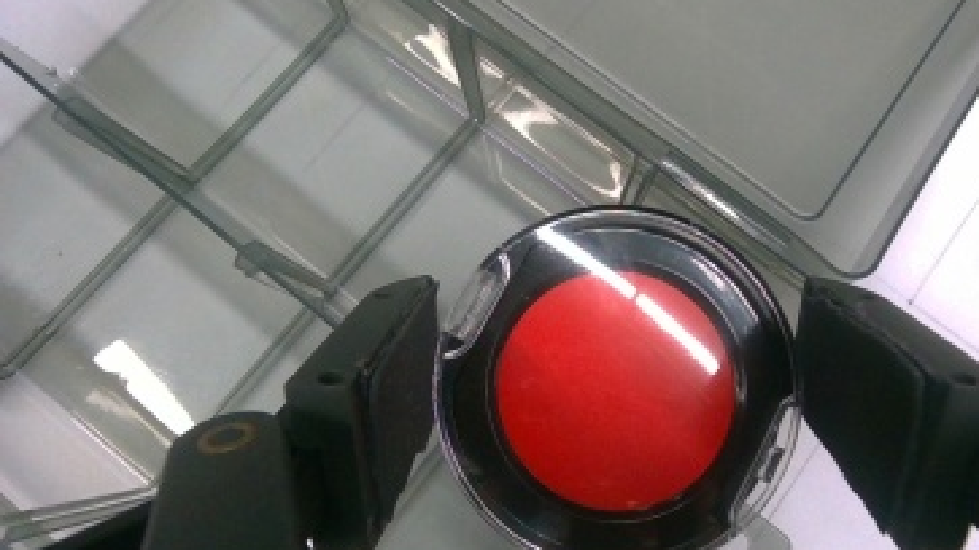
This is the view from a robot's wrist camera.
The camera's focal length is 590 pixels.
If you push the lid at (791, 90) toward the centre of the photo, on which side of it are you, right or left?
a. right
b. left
a. right
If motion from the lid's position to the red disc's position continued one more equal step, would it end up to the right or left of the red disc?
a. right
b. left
b. left
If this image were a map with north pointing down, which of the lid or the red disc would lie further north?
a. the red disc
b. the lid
a. the red disc
